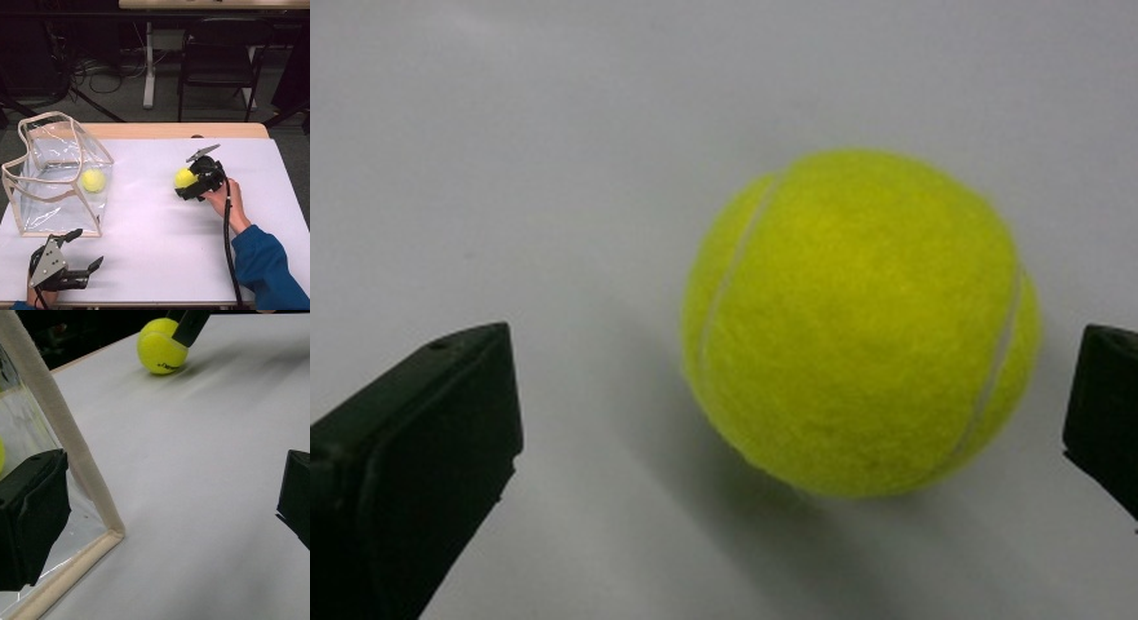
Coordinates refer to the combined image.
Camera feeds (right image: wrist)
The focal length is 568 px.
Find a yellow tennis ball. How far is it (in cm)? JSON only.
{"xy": [857, 318], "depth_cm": 8.3}
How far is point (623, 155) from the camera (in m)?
0.17
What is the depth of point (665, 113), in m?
0.17
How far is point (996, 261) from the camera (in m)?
0.09
